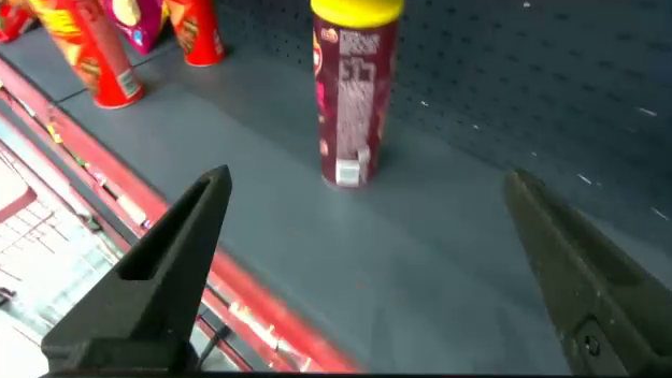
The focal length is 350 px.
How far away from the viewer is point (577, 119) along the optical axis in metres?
0.353

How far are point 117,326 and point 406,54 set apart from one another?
1.446 ft

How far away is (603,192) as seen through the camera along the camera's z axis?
1.229 feet

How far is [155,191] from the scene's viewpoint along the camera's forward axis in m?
0.414

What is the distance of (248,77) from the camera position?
1.860 ft

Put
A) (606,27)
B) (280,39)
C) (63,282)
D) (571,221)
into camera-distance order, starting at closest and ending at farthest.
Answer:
1. (571,221)
2. (606,27)
3. (280,39)
4. (63,282)

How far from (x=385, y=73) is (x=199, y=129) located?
0.970ft

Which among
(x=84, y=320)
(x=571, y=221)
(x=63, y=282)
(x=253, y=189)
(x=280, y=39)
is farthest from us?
(x=63, y=282)

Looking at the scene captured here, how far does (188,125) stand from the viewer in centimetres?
49.3

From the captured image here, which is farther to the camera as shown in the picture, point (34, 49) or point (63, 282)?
point (63, 282)

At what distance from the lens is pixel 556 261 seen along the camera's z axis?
0.094 metres

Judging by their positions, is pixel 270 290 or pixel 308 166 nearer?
pixel 270 290

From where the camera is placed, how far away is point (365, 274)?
35.0 cm

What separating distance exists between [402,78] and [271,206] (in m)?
0.238

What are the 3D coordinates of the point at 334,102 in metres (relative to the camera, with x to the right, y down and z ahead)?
(0.000, -0.076, 0.314)

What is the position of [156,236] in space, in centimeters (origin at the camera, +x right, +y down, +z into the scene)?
(-4.5, 1.2, 9.0)

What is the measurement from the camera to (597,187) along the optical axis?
376mm

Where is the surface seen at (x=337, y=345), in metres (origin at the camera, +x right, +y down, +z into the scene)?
(0.002, 0.136, 0.307)

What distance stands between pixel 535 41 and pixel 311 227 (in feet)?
0.952

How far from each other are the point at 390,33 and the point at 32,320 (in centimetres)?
153.8

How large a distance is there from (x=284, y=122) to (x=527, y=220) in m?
0.423

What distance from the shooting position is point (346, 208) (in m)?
0.401

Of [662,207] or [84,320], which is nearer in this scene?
[84,320]
